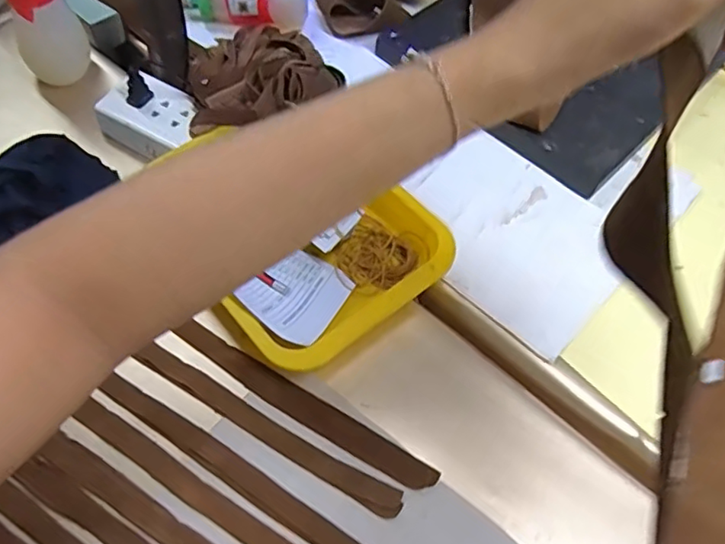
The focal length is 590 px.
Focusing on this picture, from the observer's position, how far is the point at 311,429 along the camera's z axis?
18.34 inches

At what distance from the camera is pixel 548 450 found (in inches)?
19.34

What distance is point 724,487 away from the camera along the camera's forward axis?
225 mm

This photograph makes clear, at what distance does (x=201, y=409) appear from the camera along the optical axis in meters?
0.461

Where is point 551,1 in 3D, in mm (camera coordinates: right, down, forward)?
(70, -102, 236)

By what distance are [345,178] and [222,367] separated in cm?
28.4

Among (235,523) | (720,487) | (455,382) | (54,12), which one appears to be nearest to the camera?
(720,487)

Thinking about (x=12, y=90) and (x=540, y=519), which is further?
(x=12, y=90)

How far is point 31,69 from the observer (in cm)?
61.6

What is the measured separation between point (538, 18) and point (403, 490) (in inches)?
13.33

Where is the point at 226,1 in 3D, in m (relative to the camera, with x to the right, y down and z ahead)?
(-0.159, -0.306, 0.672)

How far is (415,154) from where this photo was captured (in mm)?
254

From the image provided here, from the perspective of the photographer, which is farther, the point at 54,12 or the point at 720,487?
the point at 54,12

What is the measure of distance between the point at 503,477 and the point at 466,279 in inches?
6.92

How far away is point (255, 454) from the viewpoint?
1.475 ft

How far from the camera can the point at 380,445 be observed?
0.468m

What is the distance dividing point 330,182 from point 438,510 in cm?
30.1

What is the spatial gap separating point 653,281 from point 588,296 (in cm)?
25.8

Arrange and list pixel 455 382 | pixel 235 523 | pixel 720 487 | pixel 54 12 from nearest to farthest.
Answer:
1. pixel 720 487
2. pixel 235 523
3. pixel 455 382
4. pixel 54 12

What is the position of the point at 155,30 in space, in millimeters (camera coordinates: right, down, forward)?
(-202, -233, 564)

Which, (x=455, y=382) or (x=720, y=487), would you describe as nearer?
(x=720, y=487)

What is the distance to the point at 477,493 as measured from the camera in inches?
18.11

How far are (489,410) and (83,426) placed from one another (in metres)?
0.329
